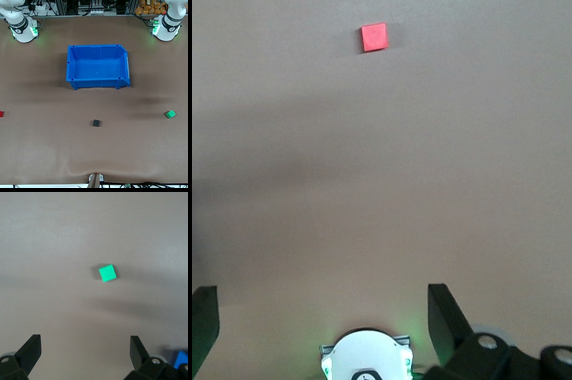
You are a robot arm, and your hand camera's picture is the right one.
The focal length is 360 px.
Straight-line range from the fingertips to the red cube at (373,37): 17.0 inches.
